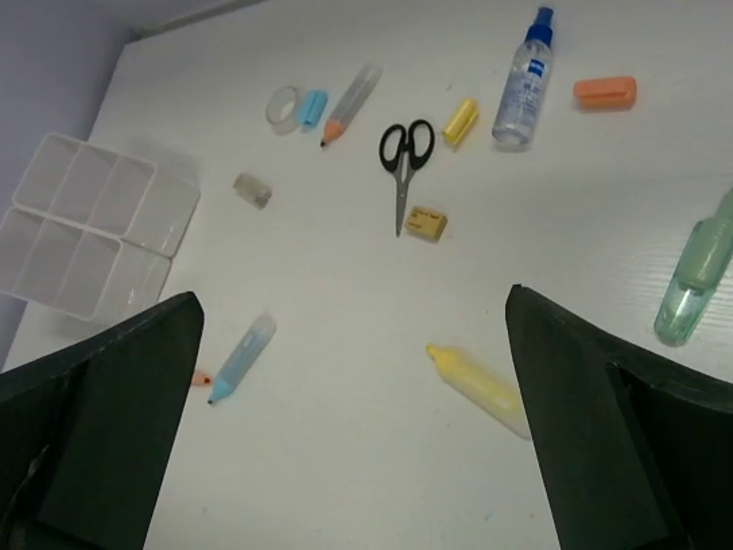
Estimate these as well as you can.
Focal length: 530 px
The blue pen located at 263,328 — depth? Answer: That's 51.8 centimeters.
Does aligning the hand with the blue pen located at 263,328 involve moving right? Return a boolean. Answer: false
